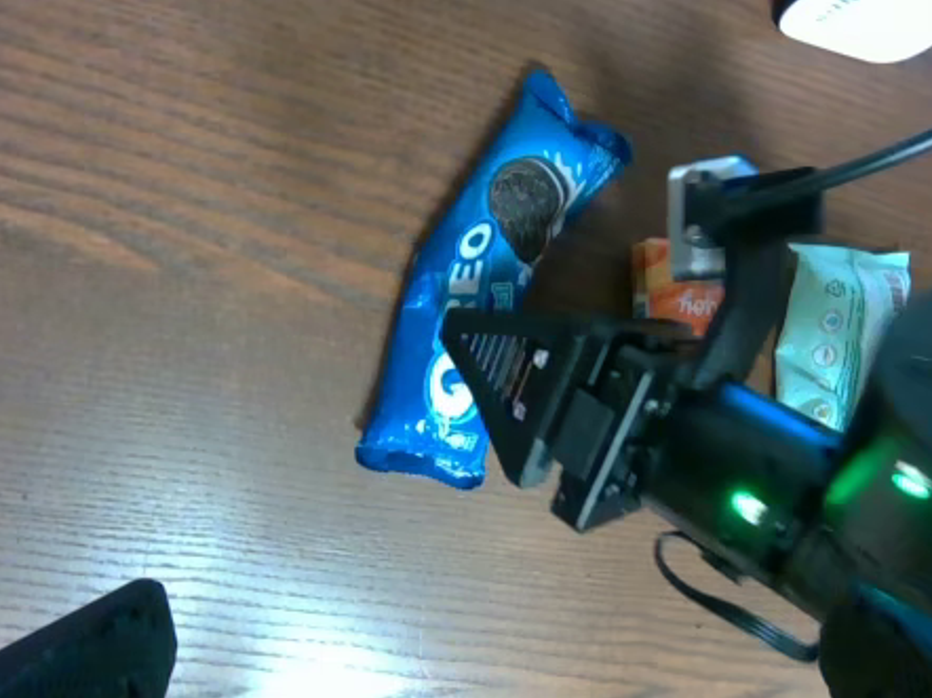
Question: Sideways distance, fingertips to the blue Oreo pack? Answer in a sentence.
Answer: The left/right displacement of the blue Oreo pack relative to the tool tip is 1.0 inches right.

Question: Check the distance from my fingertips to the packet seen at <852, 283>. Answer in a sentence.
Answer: The packet seen at <852, 283> lies roughly 13.1 inches from the fingertips.

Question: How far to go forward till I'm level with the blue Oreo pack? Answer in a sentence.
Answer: The along-axis distance from the fingertips to the blue Oreo pack works out to 9.6 inches.

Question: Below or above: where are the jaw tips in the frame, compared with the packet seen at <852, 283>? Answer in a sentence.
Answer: In the frame, the jaw tips are below the packet seen at <852, 283>.

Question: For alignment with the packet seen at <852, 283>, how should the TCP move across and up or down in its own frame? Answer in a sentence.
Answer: Aligning the claw with the packet seen at <852, 283> in the end effector's frame takes 7.4 inches right and 1.6 inches down.

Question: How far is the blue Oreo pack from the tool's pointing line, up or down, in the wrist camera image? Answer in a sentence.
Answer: In tool coordinates, the vertical delta from the gripper's pointing axis to the blue Oreo pack is 1.0 inches up.

